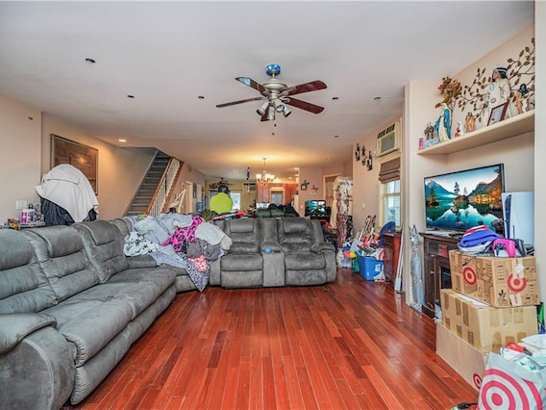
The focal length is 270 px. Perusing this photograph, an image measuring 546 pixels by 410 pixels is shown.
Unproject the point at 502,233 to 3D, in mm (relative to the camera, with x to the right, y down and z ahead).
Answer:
(2003, 249, 2507)

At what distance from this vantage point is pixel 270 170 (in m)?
12.1

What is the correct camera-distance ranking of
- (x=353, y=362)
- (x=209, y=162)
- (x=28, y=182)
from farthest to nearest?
(x=209, y=162)
(x=28, y=182)
(x=353, y=362)

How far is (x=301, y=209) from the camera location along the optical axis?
11.3 meters

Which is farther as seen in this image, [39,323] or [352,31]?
[352,31]

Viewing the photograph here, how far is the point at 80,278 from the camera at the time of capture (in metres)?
2.54

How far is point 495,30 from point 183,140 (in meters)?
5.70

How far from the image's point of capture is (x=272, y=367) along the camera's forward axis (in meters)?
2.14

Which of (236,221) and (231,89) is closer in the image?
(231,89)

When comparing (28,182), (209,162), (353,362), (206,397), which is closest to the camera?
(206,397)

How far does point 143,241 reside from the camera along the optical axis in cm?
379

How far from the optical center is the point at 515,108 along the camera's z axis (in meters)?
2.53

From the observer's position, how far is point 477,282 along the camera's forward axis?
2.13 meters

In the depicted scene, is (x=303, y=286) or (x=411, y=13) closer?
(x=411, y=13)

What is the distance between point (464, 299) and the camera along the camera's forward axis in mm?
2156

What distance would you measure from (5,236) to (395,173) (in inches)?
202

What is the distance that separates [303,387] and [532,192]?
2.33 metres

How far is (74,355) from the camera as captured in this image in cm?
162

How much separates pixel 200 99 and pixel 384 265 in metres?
3.91

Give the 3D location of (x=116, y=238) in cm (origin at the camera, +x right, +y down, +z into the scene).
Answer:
(-204, 43, 349)

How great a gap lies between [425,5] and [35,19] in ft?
10.3

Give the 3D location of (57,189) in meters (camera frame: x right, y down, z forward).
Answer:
(-2.90, -0.21, 3.55)

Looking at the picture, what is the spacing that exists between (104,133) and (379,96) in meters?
5.38
